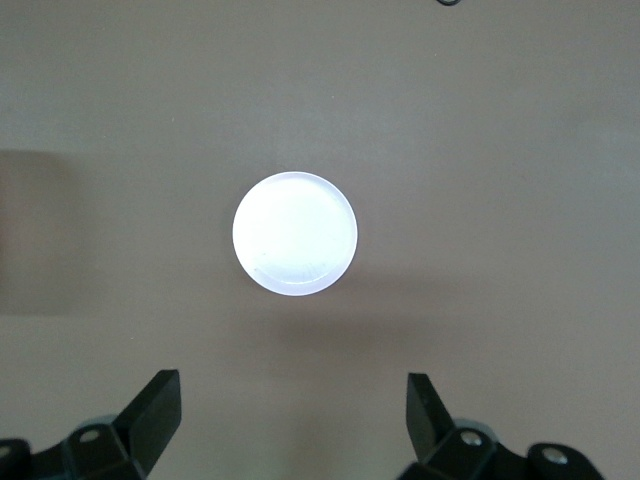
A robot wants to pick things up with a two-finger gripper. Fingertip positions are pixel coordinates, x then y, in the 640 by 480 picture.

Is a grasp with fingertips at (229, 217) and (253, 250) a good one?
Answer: No

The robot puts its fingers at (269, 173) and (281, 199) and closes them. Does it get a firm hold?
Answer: Yes

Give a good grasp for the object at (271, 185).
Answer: [[316, 246], [366, 241]]

